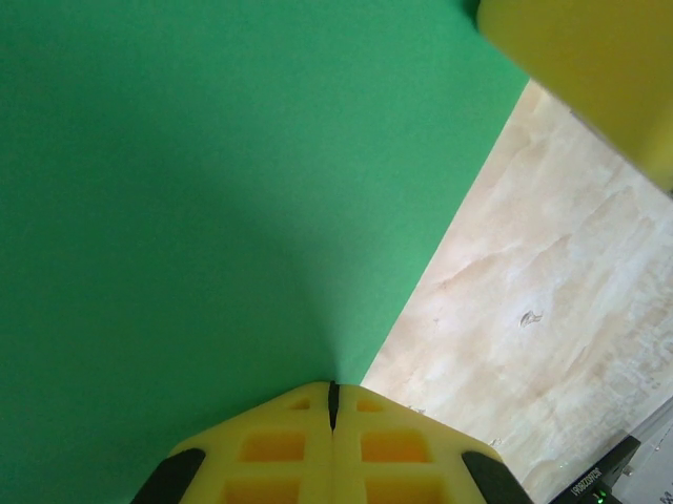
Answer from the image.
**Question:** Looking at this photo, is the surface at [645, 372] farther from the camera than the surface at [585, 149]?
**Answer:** Yes.

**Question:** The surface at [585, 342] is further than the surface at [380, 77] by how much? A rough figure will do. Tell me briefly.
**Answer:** 12cm, approximately.

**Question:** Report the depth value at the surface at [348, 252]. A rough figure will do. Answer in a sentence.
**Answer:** It's roughly 8cm from the lens.

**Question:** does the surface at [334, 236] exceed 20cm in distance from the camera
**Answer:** No.

